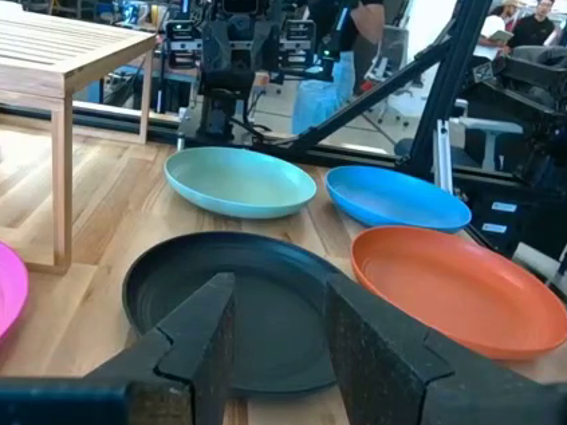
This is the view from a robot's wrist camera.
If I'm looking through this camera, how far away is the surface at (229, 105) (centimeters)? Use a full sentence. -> The surface at (229, 105) appears at a camera distance of 70.2 centimeters.
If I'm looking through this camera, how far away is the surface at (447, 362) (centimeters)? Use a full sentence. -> The surface at (447, 362) appears at a camera distance of 6.6 centimeters.
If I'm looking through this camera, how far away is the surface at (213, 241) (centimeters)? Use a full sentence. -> The surface at (213, 241) appears at a camera distance of 41.6 centimeters.
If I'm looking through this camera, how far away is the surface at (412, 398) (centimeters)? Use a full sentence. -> The surface at (412, 398) appears at a camera distance of 6.6 centimeters.
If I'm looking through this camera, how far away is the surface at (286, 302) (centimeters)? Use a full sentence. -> The surface at (286, 302) appears at a camera distance of 37.9 centimeters.
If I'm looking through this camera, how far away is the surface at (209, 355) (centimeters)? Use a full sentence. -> The surface at (209, 355) appears at a camera distance of 6.7 centimeters.
